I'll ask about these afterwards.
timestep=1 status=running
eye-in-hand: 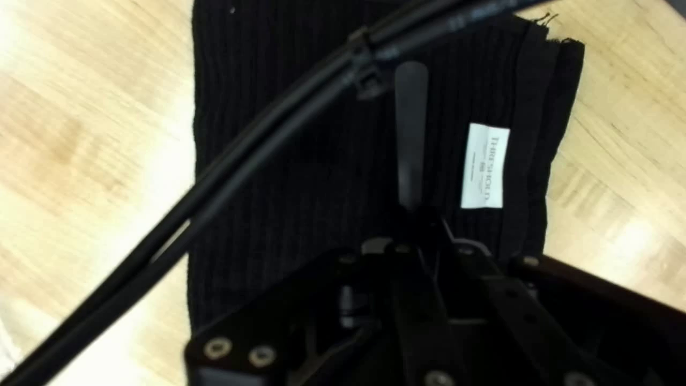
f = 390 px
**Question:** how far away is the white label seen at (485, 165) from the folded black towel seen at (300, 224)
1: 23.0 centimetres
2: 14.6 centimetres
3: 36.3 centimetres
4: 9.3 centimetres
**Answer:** 4: 9.3 centimetres

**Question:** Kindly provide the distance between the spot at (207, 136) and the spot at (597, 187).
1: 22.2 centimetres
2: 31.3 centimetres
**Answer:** 1: 22.2 centimetres

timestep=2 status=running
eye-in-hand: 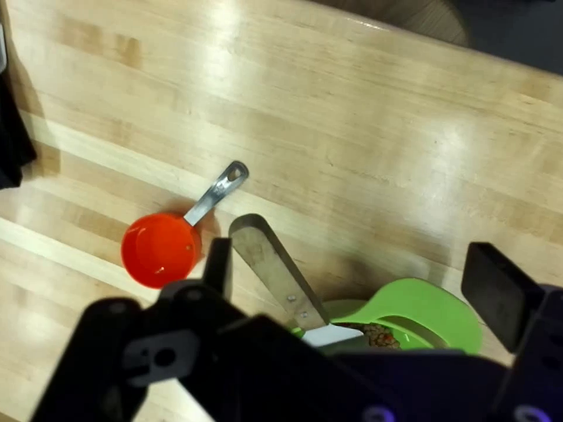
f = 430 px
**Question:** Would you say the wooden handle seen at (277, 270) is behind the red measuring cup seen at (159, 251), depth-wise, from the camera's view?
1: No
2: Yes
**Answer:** 1: No

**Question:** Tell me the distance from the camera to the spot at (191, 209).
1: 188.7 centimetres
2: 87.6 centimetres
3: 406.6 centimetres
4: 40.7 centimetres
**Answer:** 4: 40.7 centimetres

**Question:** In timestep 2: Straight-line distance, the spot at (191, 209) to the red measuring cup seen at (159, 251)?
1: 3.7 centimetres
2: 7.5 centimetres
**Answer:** 2: 7.5 centimetres

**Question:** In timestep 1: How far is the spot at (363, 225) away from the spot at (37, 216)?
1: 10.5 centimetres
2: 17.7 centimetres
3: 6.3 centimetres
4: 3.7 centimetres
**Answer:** 2: 17.7 centimetres

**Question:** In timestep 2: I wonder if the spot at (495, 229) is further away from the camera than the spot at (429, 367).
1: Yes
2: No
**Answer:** 1: Yes

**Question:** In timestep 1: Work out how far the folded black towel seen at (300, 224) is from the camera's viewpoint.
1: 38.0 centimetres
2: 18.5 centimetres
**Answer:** 2: 18.5 centimetres

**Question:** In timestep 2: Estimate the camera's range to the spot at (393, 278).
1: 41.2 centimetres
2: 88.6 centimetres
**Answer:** 1: 41.2 centimetres

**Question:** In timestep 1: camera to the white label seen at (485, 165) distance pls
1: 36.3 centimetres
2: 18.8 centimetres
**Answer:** 2: 18.8 centimetres

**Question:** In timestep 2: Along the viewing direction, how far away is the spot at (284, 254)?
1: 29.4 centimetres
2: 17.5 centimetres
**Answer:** 1: 29.4 centimetres

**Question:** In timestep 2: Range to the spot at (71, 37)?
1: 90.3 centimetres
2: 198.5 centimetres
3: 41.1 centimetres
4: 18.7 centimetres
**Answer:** 3: 41.1 centimetres

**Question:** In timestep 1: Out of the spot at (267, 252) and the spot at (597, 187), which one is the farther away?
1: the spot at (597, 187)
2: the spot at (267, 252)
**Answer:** 1: the spot at (597, 187)

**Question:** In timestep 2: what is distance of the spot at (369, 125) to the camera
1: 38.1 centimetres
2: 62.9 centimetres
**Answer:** 1: 38.1 centimetres

